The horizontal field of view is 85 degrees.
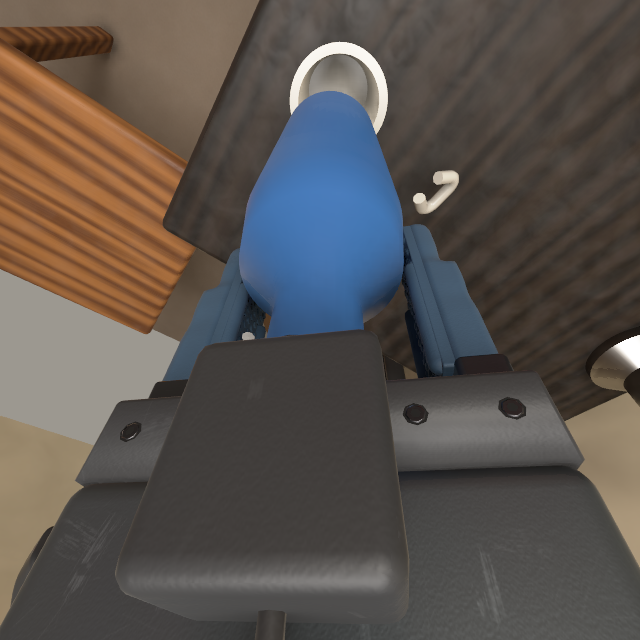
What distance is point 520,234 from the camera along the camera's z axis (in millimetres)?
570

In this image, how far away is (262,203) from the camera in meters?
0.109

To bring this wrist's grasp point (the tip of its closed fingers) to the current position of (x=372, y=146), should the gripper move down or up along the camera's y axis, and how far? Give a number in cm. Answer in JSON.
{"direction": "up", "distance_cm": 4.9}

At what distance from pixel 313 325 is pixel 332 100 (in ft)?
0.576

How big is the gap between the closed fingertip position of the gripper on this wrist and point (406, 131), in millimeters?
415

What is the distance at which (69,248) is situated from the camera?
88.4 cm

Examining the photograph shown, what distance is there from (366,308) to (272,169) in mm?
61

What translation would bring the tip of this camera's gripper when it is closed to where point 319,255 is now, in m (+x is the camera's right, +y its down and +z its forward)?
(-0.005, 0.007, -0.060)

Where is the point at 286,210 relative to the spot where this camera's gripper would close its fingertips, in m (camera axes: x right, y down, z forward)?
(-0.014, -0.007, -0.055)

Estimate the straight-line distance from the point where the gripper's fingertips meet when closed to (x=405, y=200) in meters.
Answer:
0.436

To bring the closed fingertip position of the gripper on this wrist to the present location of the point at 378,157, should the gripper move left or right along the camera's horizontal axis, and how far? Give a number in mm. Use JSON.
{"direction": "right", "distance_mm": 19}

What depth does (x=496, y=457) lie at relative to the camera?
5.9cm

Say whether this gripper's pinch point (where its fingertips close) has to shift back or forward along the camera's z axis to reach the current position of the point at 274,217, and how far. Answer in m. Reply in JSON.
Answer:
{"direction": "back", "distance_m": 0.054}

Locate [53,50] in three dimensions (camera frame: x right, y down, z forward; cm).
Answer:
(-62.7, -63.4, 81.3)

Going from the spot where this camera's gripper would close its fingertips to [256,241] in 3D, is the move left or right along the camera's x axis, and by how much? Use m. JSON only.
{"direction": "left", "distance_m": 0.024}

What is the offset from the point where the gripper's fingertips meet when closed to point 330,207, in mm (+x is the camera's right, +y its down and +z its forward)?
(-2, -7, -57)

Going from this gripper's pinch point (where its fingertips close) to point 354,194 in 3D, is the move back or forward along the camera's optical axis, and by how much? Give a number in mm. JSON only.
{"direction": "back", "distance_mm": 54}

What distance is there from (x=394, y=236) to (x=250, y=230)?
0.148ft

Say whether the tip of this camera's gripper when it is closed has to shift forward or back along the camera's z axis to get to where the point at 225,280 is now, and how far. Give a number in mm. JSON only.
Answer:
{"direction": "back", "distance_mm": 22}

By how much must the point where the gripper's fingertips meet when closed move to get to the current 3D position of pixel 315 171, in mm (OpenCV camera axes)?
(-6, -21, -47)
